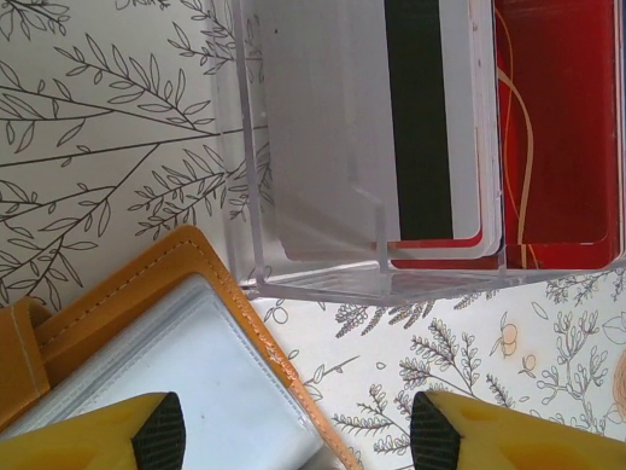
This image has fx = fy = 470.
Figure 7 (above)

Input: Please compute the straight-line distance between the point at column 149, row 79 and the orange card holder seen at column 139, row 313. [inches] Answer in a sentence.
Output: A straight line from the point at column 149, row 79 to the orange card holder seen at column 139, row 313 would be 2.4 inches long.
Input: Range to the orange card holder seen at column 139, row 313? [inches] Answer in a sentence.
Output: From where the picture was taken, the orange card holder seen at column 139, row 313 is about 4.6 inches away.
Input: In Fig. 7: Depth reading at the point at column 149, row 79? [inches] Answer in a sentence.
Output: The point at column 149, row 79 is at a depth of 4.8 inches.
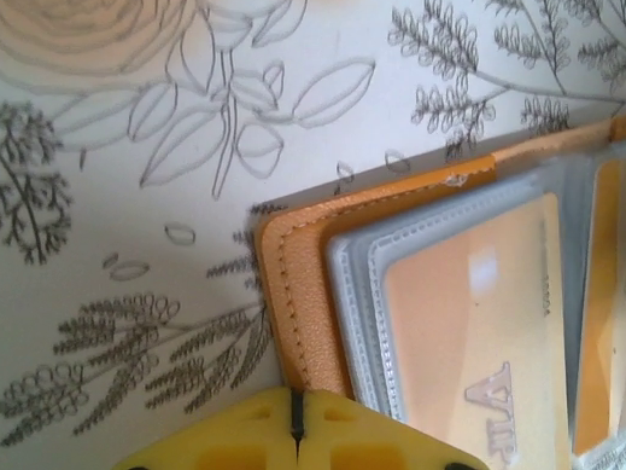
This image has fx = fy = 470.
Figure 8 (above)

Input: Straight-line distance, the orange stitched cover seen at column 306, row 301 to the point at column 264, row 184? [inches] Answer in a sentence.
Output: The orange stitched cover seen at column 306, row 301 and the point at column 264, row 184 are 0.9 inches apart.
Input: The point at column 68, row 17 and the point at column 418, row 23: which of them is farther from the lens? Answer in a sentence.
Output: Comparing the point at column 68, row 17 with the point at column 418, row 23, the object at greater depth is the point at column 418, row 23.
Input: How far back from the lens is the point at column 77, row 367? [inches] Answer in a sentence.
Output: The point at column 77, row 367 is at a depth of 2.9 inches.
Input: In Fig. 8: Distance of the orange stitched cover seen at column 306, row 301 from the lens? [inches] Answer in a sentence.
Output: The camera is separated from the orange stitched cover seen at column 306, row 301 by 3.6 inches.
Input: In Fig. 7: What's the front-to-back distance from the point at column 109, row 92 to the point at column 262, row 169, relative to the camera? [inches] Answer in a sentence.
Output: The point at column 262, row 169 sits deeper in the scene than the point at column 109, row 92, by 0.9 inches.
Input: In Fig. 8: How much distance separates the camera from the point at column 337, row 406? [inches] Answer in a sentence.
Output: The image puts the point at column 337, row 406 at a depth of 3.2 inches.
